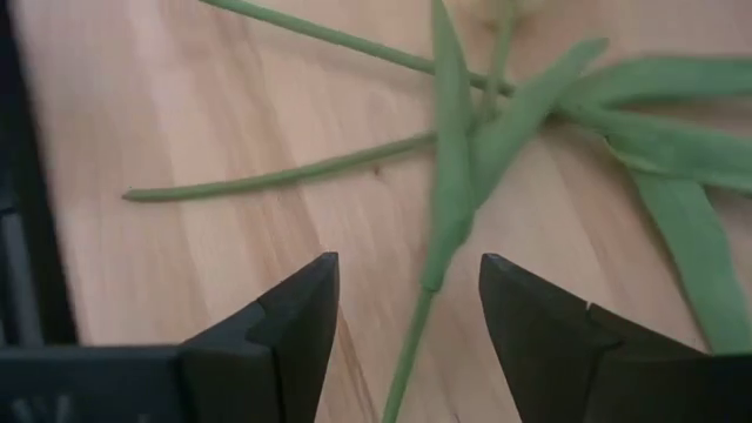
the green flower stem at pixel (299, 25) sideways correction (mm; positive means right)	-41
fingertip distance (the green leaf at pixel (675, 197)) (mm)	98
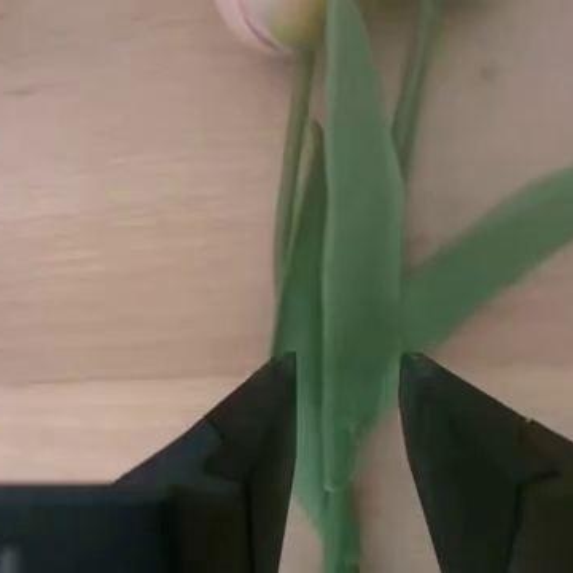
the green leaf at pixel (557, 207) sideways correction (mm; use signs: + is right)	46
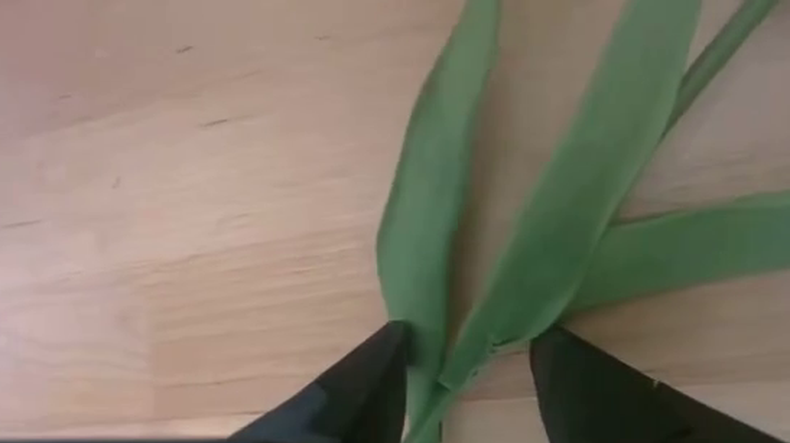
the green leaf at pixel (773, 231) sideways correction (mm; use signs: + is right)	51
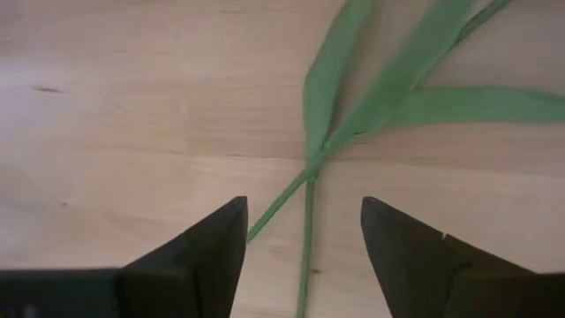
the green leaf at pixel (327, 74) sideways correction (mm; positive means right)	13
